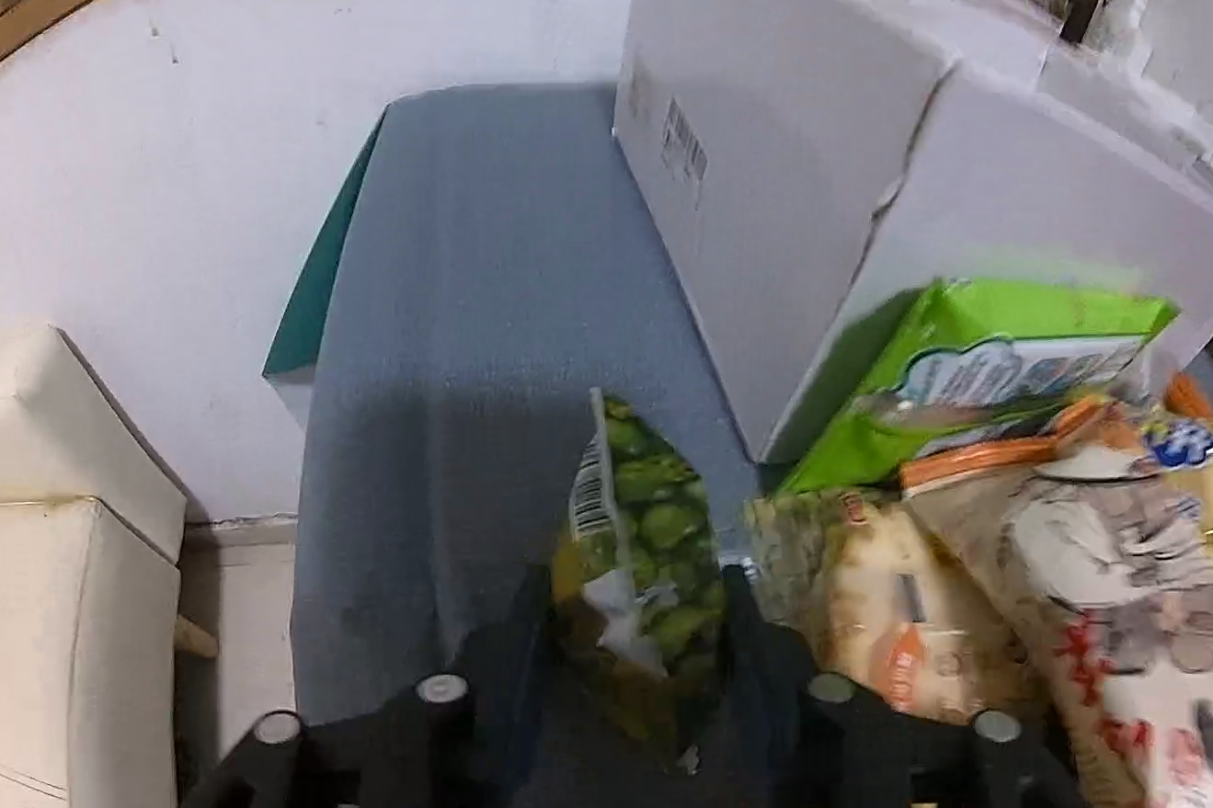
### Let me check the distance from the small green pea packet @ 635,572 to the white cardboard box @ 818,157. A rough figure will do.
3 inches.

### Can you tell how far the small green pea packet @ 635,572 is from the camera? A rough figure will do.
4 inches.

